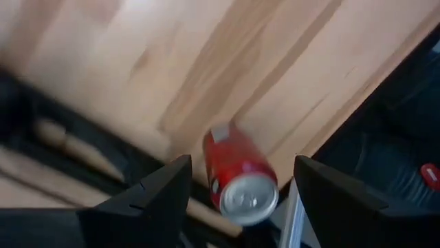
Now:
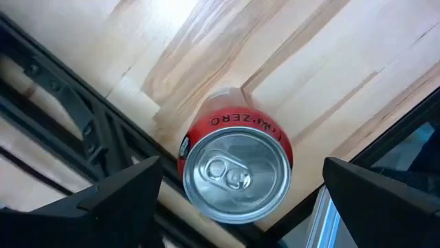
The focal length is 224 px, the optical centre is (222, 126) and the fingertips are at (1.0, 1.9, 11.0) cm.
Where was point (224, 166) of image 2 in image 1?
[242, 196]
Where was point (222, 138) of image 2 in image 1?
[239, 182]
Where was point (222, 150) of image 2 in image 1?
[240, 188]
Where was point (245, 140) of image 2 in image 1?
[252, 180]
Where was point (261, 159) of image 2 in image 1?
[260, 187]
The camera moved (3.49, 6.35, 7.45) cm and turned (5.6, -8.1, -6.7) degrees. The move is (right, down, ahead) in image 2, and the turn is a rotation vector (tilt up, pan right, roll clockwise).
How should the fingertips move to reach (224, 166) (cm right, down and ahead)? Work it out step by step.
In image 1: (242, 196)
Lens distortion: small
Corrected for the turn = (242, 196) rotated by (-5.6, 8.1, 6.7) degrees = (266, 227)
Disparity in y = 227 − 166 = 61 px
Pixels from centre = 227 − 126 = 101 px
Depth = (focal length × move down − pixels from centre × move ahead) / disparity = (224 × 6.35 − 101 × 7.45) / 61 = (1422.4 − 752.45) / 61 = 669.95 / 61 = 11.0 cm
Right of the camera = (x − centre x) × depth / focal length = (224 − 222) × 11.0 / 224 = 0.1 cm
Down from the camera = (y − centre y) × depth / focal length = (166 − 126) × 11.0 / 224 = 2.0 cm
From the fingertips = (right, down, depth) − fingertips = (0.1, 2.0, 11.0) − (1.0, 1.9, 11.0) = (-0.9, 0.1, 0.0) cm
Would the fingertips close on that exact spot? yes
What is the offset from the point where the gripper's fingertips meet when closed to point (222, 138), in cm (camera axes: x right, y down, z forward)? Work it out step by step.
In image 1: (239, 182)
Lens distortion: small
Corrected for the turn = (239, 182) rotated by (-5.6, 8.1, 6.7) degrees = (264, 211)
Disparity in y = 211 − 138 = 73 px
Pixels from centre = 211 − 126 = 85 px
Depth = (focal length × move down − pixels from centre × move ahead) / disparity = (224 × 6.35 − 85 × 7.45) / 73 = (1422.4 − 633.25) / 73 = 789.15 / 73 = 10.8 cm
Right of the camera = (x − centre x) × depth / focal length = (222 − 222) × 10.8 / 224 = 0.0 cm
Down from the camera = (y − centre y) × depth / focal length = (138 − 126) × 10.8 / 224 = 0.6 cm
From the fingertips = (right, down, depth) − fingertips = (0.0, 0.6, 10.8) − (1.0, 1.9, 11.0) = (-1.0, -1.3, -0.2) cm
Would the fingertips close on that exact spot? maybe
